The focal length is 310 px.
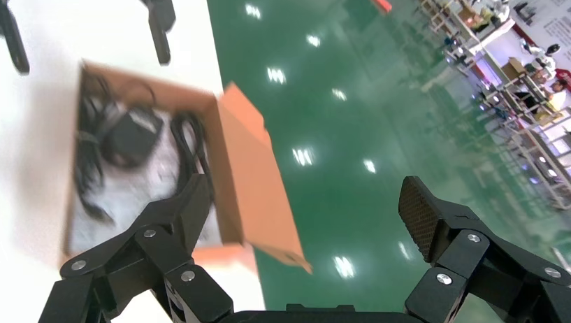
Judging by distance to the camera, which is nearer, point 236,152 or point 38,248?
point 38,248

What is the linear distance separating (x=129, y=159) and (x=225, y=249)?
15.7 cm

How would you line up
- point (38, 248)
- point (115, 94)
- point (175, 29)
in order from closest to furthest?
point (38, 248)
point (115, 94)
point (175, 29)

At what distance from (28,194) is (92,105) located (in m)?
0.121

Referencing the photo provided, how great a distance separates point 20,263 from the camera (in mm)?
267

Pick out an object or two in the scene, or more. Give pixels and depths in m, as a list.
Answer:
- box (251,170): 0.449 m

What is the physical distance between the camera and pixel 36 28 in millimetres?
397

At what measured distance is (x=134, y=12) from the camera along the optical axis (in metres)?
0.506

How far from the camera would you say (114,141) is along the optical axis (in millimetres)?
365

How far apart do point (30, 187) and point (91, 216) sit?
6.2cm

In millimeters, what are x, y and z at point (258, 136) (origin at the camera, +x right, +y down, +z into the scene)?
(-48, -44, 540)

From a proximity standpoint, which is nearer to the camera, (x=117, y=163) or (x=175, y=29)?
(x=117, y=163)

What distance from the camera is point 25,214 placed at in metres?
0.287

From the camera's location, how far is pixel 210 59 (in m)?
0.541

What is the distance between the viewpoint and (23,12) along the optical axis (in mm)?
400

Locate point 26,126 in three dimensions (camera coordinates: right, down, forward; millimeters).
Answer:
(-279, -38, 328)

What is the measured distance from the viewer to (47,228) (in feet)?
0.951

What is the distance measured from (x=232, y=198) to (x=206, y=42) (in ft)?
1.078
